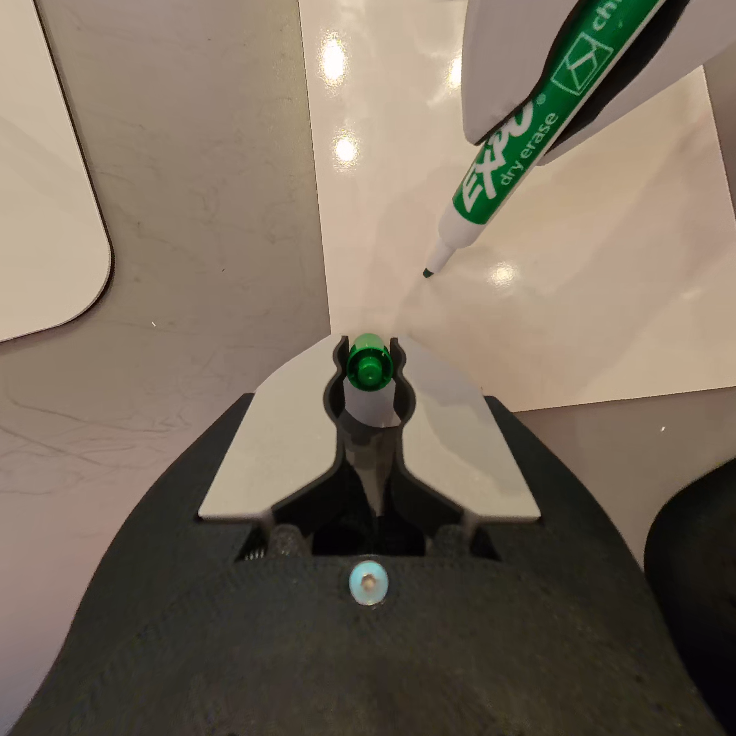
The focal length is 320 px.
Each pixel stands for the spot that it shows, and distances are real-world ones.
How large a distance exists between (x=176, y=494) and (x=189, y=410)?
0.08 meters

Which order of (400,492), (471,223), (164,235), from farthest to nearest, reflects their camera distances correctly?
1. (164,235)
2. (471,223)
3. (400,492)

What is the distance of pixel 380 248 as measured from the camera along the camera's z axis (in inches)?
6.04

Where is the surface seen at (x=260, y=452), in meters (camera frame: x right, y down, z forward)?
(-0.026, 0.020, 0.075)

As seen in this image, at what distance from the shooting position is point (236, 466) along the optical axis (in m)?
0.07

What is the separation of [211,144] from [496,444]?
0.18 m

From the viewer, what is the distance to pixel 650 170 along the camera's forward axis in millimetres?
172

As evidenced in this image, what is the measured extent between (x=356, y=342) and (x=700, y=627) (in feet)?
0.63

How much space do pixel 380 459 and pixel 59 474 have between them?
0.13 metres

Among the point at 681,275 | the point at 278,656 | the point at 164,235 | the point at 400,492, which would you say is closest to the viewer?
the point at 278,656

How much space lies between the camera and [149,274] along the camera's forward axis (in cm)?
14.1

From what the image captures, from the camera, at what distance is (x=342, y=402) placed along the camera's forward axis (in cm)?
10.7

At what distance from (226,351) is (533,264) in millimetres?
155

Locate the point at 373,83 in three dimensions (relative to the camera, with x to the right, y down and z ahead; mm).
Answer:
(2, -145, 160)

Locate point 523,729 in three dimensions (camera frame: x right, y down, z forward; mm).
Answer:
(18, 42, 37)

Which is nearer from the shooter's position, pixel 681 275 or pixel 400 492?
pixel 400 492

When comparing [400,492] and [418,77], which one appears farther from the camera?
[418,77]

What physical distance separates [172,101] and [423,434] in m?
0.19

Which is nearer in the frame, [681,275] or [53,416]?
[53,416]

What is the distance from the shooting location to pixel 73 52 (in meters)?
0.15

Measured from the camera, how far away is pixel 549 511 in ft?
0.21

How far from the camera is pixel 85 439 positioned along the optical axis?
13.3 centimetres

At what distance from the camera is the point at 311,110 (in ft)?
0.51
